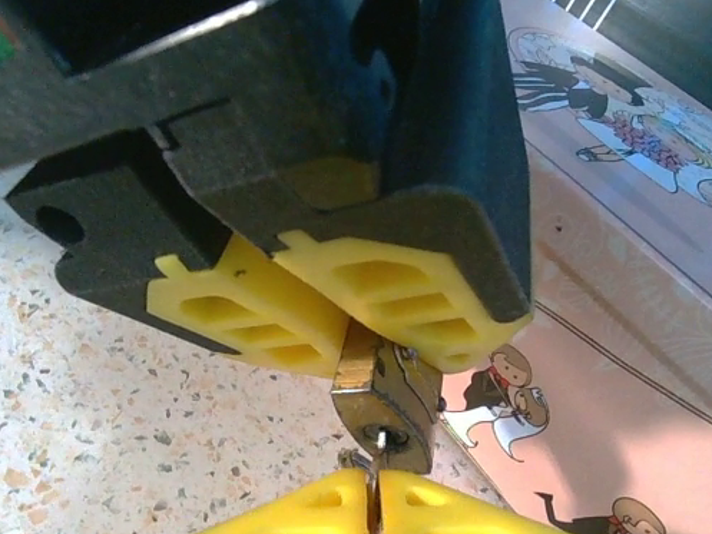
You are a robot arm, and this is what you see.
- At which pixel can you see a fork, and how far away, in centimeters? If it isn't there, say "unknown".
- unknown
- Find the depth of the spot at (704, 358). I need it in centimeters. Tell me briefly.
- Depth: 12.3 centimeters.
- The key — depth? I need it in centimeters. Tell me briefly. If it isn't there, say "unknown".
- About 7.9 centimeters from the camera.
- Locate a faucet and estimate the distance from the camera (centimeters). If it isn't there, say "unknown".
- unknown
